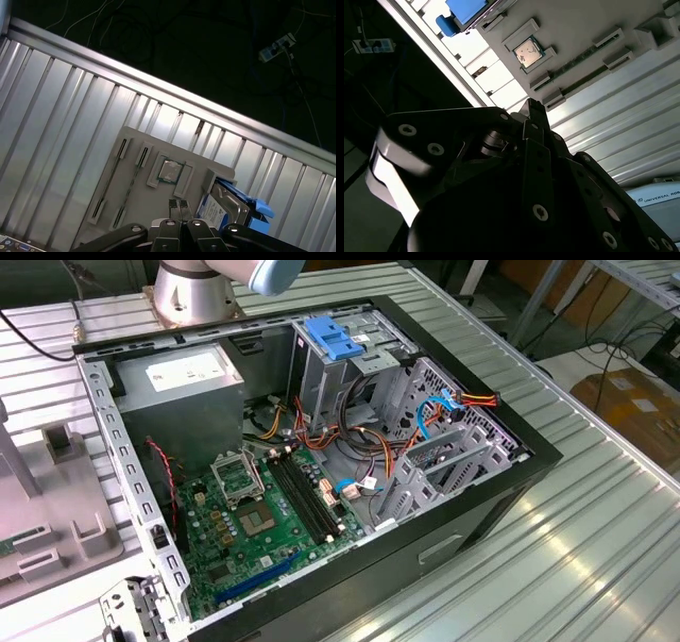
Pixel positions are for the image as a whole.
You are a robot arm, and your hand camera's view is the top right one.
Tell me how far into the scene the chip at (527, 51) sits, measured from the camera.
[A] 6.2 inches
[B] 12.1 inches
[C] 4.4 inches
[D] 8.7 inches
[B]
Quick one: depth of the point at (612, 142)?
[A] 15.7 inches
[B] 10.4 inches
[A]
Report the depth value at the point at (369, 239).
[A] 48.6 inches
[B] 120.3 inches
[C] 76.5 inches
[A]
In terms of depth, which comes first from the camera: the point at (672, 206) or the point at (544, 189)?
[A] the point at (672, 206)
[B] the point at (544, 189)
[B]
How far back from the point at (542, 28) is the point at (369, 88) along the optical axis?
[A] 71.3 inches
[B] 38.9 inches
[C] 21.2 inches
[B]
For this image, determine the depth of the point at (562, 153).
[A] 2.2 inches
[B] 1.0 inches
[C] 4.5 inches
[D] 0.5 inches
[C]
